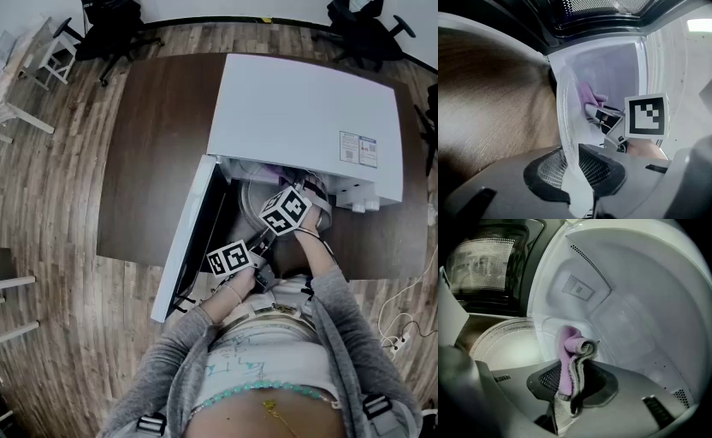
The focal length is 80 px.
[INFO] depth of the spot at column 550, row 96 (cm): 16.9
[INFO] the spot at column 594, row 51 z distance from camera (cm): 28.8
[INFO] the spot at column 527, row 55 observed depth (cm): 10.5
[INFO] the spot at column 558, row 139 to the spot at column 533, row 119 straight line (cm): 8.9
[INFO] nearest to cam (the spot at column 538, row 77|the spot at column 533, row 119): spot at column 533, row 119
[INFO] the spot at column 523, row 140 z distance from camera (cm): 7.5
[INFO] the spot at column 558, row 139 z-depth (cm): 16.7
